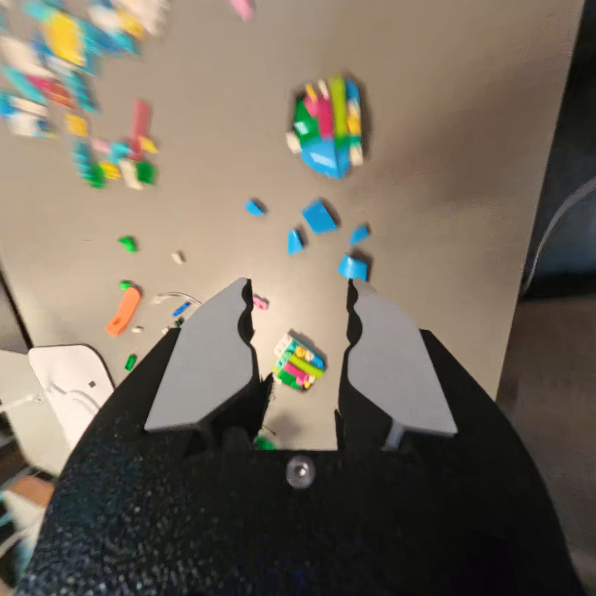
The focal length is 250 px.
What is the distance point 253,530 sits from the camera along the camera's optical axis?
42 millimetres

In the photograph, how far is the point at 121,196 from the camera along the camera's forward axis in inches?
9.56

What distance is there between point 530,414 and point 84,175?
4.237ft

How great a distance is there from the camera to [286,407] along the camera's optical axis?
258 mm

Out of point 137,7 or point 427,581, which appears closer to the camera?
point 427,581

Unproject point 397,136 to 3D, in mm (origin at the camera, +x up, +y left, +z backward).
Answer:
(104, -63, -160)

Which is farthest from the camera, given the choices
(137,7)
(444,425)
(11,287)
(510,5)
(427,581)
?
(11,287)

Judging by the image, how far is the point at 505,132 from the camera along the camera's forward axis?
144mm

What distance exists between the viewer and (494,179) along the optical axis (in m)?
0.152

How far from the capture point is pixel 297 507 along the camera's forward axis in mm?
45

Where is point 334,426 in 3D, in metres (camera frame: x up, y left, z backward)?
(-0.127, -0.036, -0.246)

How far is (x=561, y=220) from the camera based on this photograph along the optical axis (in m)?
0.254

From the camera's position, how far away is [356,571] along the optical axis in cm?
3.8

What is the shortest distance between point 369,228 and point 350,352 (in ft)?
0.417

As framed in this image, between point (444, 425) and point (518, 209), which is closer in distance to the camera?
point (444, 425)

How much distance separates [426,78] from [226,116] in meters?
0.136

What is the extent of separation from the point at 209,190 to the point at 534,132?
0.722 feet

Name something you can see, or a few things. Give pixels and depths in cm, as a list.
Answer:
- small multicoloured brick assembly [298, 361]: 22.2 cm
